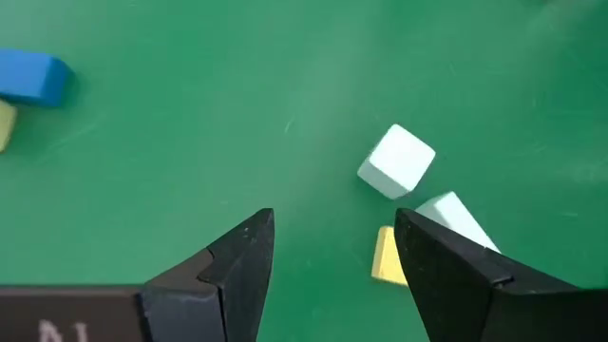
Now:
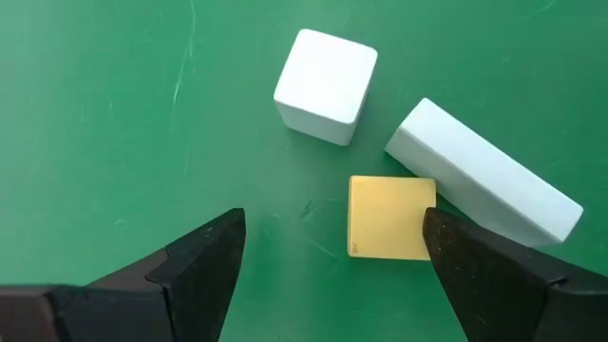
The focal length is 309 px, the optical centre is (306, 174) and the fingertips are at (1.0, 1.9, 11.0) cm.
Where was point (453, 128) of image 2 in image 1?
[464, 215]
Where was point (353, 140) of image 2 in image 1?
[399, 198]
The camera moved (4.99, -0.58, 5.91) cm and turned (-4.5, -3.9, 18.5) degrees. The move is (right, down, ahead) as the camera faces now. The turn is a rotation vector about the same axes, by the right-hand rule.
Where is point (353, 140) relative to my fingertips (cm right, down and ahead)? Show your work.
Same point in image 1: (399, 198)
Lens distortion: small
With the camera's turn undone = (399, 198) rotated by (4.5, 3.9, -18.5) degrees = (421, 139)
Disparity in x = 421 - 353 = 68 px
Pixels from centre = 421 - 306 = 115 px
Depth = (focal length · move right - pixels from centre · move ahead) / disparity = (309 · 4.99 - 115 · 5.91) / 68 = (1541.91 - 679.65) / 68 = 862.26 / 68 = 12.7 cm
Right of the camera = (x - centre x) · depth / focal length = (353 - 306) · 12.7 / 309 = 1.9 cm
Down from the camera = (y - centre y) · depth / focal length = (140 - 174) · 12.7 / 309 = -1.4 cm
From the fingertips = (right, down, depth) - fingertips = (1.9, -1.4, 12.7) - (1.0, 1.9, 11.0) = (0.9, -3.3, 1.7) cm
Between the fingers? no
